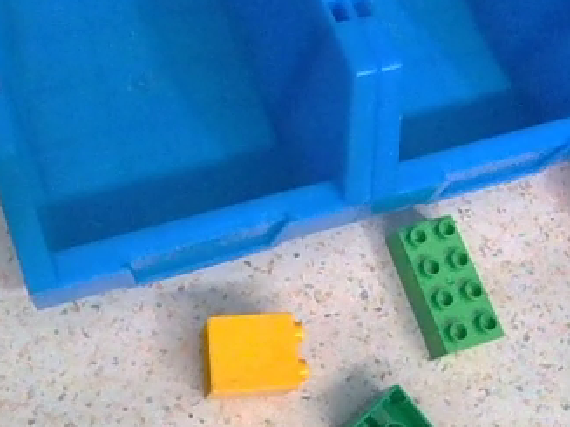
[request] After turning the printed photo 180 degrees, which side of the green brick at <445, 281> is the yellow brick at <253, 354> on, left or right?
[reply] Right
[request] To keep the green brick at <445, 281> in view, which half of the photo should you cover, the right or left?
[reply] Left
